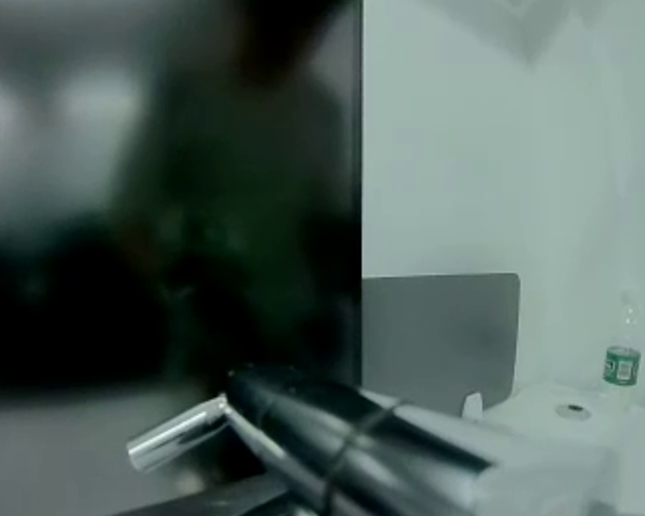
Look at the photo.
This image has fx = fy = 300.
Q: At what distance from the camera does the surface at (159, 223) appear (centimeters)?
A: 14.4 centimeters.
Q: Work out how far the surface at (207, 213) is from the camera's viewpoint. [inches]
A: 6.1 inches.
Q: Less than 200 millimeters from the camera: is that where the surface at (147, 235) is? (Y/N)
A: Y.
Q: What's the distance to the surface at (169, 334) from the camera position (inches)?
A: 5.7 inches.
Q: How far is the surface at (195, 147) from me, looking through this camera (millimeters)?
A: 151 millimeters.
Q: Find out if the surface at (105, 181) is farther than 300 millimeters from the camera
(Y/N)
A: N.
